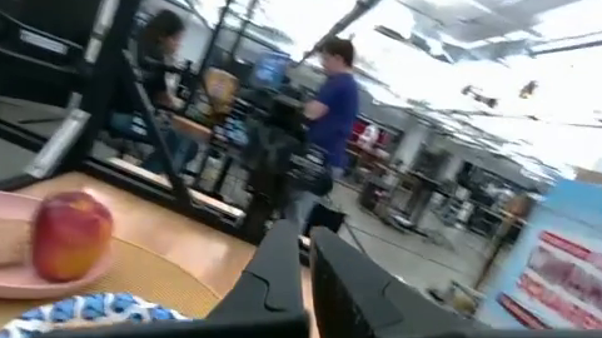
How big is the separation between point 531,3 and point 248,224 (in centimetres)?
370.6

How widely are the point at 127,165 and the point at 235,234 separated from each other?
29.6cm

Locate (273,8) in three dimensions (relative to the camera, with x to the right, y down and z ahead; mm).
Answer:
(-291, -1653, 4226)

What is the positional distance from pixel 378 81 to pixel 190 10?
2.22m

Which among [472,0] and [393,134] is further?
[393,134]

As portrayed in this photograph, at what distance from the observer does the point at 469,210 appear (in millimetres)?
5114

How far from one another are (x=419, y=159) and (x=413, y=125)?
0.42 meters

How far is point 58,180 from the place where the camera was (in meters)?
0.66

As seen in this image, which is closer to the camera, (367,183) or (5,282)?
(5,282)

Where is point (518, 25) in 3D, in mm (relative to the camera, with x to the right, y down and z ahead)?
(2005, -1323, 3948)

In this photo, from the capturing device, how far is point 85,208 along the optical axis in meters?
0.38

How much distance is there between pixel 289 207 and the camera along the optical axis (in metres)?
0.77

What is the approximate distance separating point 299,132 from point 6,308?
0.44 m

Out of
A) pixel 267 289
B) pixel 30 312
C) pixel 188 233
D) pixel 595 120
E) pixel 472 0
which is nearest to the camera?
pixel 267 289

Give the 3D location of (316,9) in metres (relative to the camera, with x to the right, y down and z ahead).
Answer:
(0.145, -1.635, 4.245)

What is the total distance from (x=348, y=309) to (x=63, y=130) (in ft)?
2.51

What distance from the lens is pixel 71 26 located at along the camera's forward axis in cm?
319.4

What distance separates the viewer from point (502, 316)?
421 millimetres

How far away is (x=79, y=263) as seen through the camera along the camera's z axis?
0.38 meters

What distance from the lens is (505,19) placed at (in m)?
3.91

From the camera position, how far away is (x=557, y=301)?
1.240 feet

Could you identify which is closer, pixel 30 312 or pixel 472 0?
pixel 30 312

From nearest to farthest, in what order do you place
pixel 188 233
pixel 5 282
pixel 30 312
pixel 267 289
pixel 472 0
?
pixel 267 289
pixel 30 312
pixel 5 282
pixel 188 233
pixel 472 0
